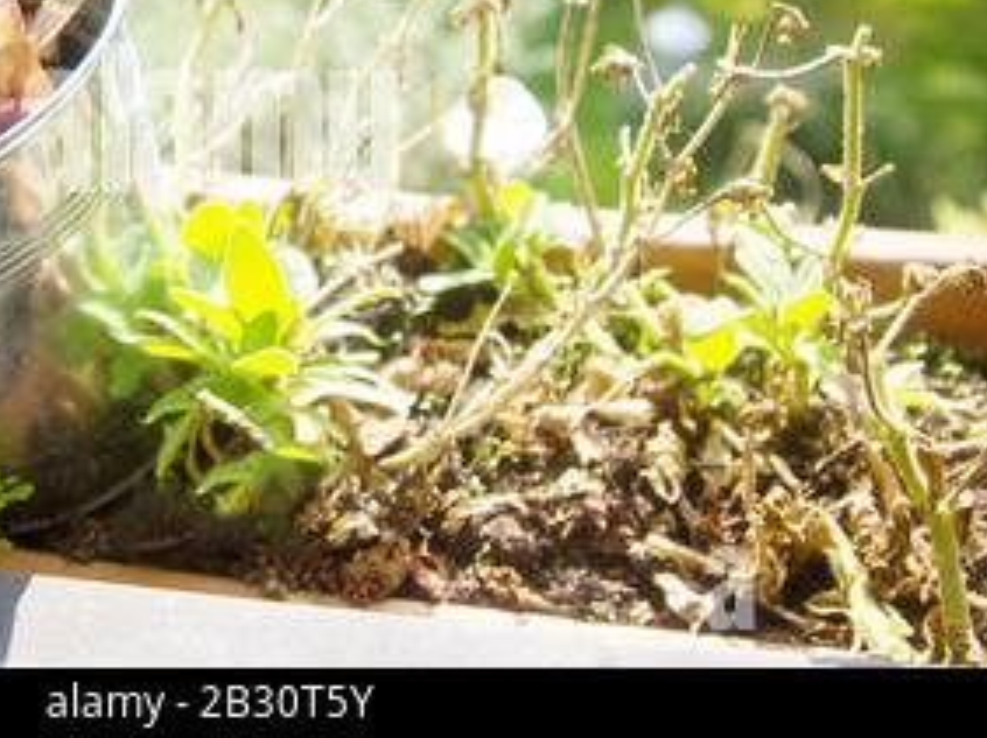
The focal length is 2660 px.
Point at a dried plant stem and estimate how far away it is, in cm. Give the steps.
Location: (582, 299)
Edge pixels: (404, 466), (691, 68)
Apparent size = √((691 − 404)² + (466 − 68)²) = 491 px
Physical size ≈ 11.0 cm
Distance from the camera = focal length × physical size / apparent size = 2660 × 11.0 / 491 = 59.6 cm
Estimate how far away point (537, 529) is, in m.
0.622
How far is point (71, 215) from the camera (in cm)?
58.6
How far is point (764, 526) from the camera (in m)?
0.598
